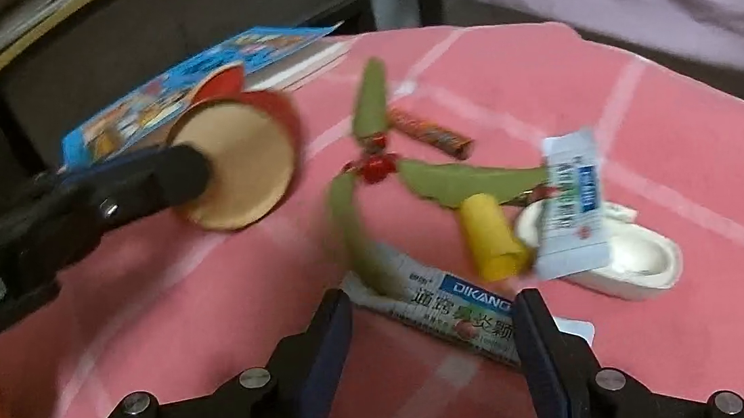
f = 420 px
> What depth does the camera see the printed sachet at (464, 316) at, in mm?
~114 millimeters
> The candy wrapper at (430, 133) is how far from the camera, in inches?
~7.1 inches
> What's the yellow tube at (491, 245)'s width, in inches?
~0.7 inches
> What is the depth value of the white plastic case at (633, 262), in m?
~0.121 meters
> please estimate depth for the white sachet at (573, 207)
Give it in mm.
~132 millimeters
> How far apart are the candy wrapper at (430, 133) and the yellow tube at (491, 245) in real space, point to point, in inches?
~2.7 inches
